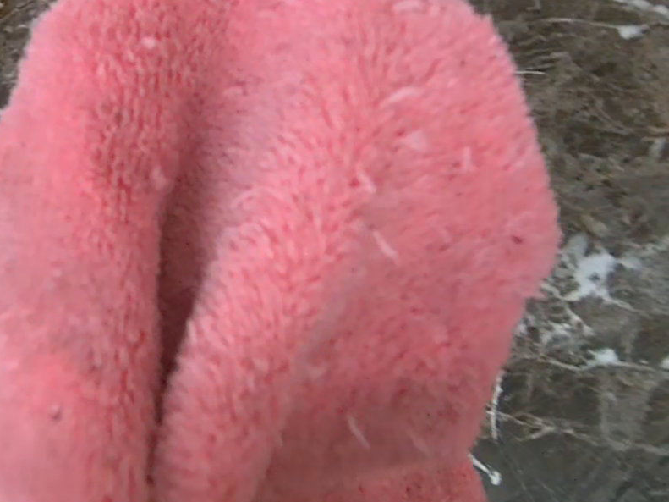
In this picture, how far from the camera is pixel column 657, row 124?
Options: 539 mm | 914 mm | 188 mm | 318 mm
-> 318 mm
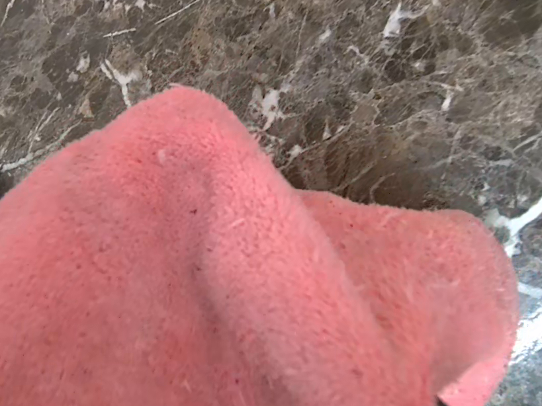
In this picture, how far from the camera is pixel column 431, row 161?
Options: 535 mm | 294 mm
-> 294 mm
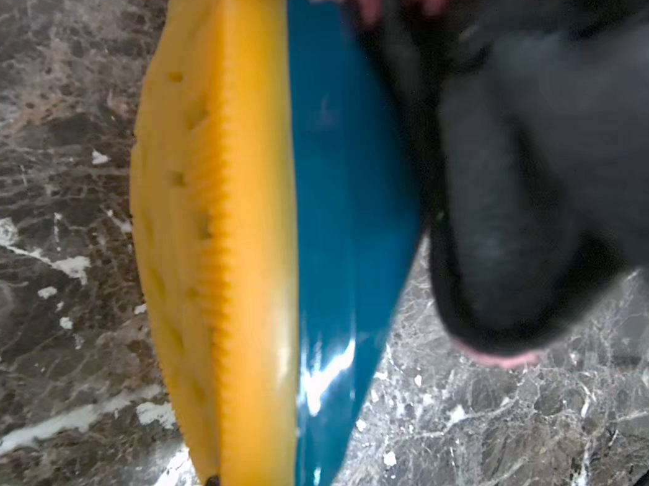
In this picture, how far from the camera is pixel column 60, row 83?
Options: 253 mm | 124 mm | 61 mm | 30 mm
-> 124 mm
